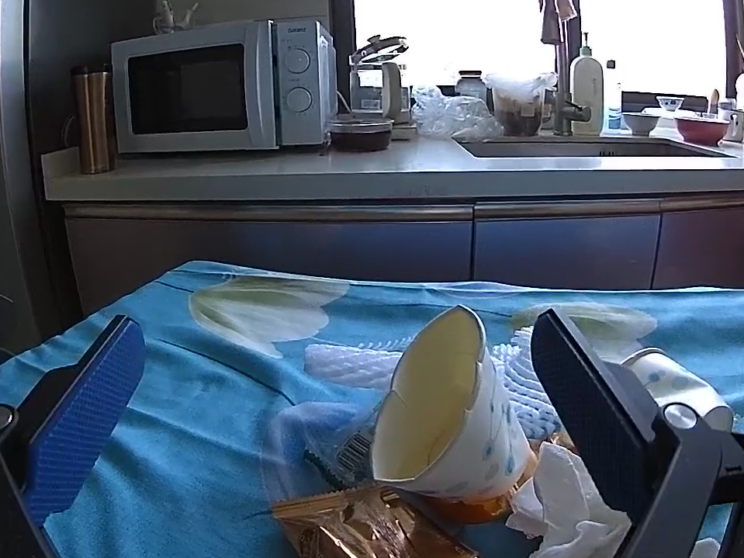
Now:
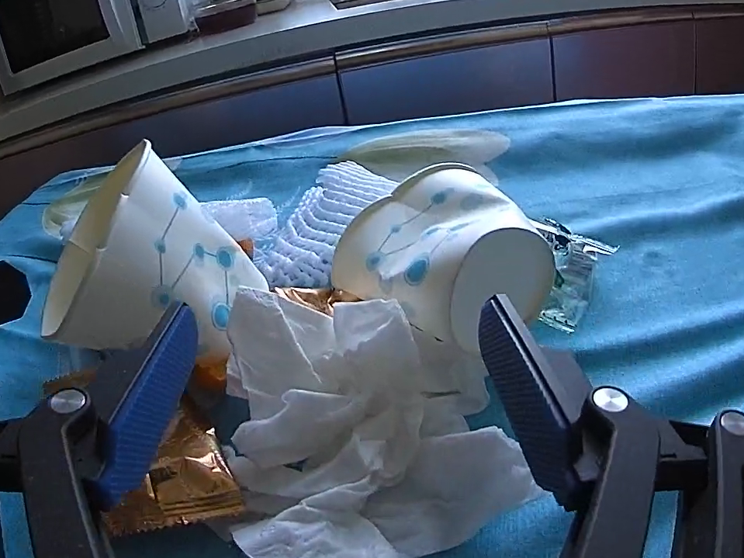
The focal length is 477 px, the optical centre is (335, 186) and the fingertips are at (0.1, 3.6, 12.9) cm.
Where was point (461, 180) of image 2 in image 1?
[665, 364]
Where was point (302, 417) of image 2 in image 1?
[586, 542]
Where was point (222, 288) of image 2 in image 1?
[509, 441]
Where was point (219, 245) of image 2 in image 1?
[512, 405]
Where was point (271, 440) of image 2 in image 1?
out of view
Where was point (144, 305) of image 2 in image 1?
[477, 458]
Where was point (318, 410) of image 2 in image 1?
[595, 536]
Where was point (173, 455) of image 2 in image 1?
out of view
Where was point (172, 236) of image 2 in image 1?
[495, 397]
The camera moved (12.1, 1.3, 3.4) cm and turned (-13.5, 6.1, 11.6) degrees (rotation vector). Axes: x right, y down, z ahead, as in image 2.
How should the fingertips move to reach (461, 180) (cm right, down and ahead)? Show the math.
Same point in image 1: (665, 364)
Lens distortion: too large to triangulate
Depth by eye ≈ 21.4 cm
Right of the camera ≈ 5.8 cm
Down from the camera ≈ -0.3 cm
From the fingertips = (right, down, depth) - fingertips = (5.8, -0.3, 21.4) - (0.1, 3.6, 12.9) = (5.7, -3.9, 8.5) cm
Would closing now pinch that exact spot? no
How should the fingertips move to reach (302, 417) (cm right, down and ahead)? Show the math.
Same point in image 1: (586, 542)
Lens distortion: too large to triangulate
Depth by eye ≈ 13.9 cm
Right of the camera ≈ -1.0 cm
Down from the camera ≈ 7.3 cm
From the fingertips = (right, down, depth) - fingertips = (-1.0, 7.3, 13.9) - (0.1, 3.6, 12.9) = (-1.1, 3.7, 1.0) cm
Would closing now pinch that exact spot? no
